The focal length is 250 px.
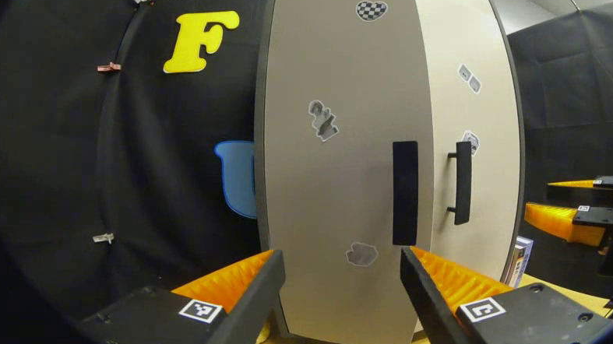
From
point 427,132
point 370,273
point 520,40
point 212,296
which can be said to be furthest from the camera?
point 520,40

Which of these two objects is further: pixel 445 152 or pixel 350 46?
pixel 445 152

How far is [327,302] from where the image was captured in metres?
0.386

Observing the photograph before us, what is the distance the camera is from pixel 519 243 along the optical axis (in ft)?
1.599

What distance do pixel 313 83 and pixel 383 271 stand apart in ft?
1.099

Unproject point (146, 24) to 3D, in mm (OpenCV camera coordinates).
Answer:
(-723, -652, 720)

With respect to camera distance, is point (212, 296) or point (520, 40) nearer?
point (212, 296)

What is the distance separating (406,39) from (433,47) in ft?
0.512

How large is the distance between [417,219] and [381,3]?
353 mm

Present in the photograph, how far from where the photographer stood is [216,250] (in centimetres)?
87.5

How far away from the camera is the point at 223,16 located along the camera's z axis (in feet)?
2.537

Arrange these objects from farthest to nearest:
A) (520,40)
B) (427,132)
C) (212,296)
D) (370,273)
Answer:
(520,40) > (370,273) > (427,132) > (212,296)

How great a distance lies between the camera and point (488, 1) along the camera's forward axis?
1.113ft

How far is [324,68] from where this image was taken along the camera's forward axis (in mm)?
331

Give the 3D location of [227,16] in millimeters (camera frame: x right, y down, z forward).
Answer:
(-347, -674, 775)

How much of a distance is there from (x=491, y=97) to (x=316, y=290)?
1.708 ft

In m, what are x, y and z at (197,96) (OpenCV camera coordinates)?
(-0.403, -0.288, 0.802)

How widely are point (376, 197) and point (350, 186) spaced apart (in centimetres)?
3.9

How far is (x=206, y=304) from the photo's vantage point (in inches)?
3.24

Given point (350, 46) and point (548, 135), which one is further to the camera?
point (548, 135)

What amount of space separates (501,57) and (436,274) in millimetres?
533

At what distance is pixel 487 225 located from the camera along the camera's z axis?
392 mm

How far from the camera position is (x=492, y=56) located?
1.159ft
